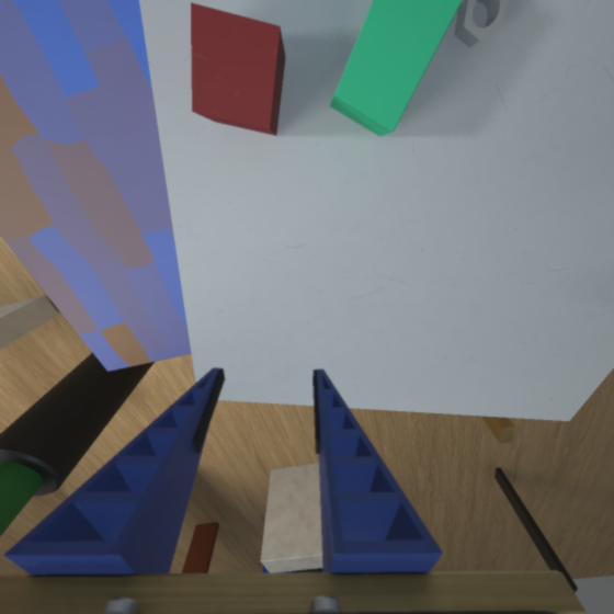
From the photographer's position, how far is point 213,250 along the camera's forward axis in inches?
7.80

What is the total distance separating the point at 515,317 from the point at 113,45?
33.3 cm

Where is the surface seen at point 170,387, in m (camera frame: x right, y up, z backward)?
(-0.762, -0.450, -1.477)

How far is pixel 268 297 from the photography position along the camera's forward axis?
217mm

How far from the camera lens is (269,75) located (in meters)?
0.121

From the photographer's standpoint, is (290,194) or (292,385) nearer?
(290,194)

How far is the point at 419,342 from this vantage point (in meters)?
0.239

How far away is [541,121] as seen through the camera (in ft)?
0.528

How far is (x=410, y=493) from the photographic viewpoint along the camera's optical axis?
200.9 centimetres

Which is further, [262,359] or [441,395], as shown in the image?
[441,395]

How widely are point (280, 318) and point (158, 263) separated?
0.104 m

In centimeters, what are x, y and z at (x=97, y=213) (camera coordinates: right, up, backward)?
(-14.8, 6.6, -18.7)

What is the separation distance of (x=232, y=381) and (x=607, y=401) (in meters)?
2.286

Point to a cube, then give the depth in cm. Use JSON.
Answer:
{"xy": [236, 69], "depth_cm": 12.0}

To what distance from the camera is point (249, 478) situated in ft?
6.243

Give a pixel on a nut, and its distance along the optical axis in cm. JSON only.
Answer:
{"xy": [467, 26], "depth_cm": 13.4}

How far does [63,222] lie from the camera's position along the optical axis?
18.9 centimetres

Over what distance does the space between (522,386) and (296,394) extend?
0.745ft

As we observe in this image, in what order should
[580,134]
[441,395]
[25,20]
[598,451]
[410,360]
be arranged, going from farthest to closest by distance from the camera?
[598,451] → [441,395] → [410,360] → [580,134] → [25,20]

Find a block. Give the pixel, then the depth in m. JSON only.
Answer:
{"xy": [390, 60], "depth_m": 0.125}
